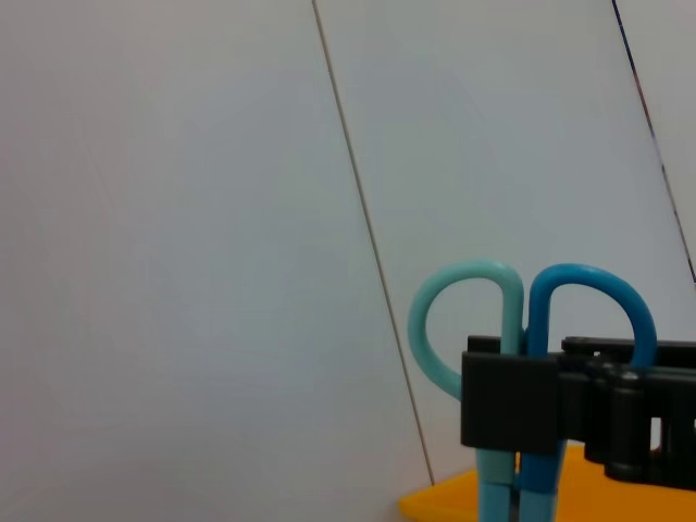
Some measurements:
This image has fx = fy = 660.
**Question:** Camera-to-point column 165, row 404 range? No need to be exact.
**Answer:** 409 millimetres.

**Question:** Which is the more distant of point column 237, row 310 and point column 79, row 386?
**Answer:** Point column 237, row 310.

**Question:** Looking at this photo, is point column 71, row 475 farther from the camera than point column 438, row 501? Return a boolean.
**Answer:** False

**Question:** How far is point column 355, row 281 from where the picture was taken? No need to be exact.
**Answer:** 497 millimetres.

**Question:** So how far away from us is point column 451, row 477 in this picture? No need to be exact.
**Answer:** 506 millimetres.

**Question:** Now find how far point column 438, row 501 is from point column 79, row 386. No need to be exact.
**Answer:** 259 millimetres.

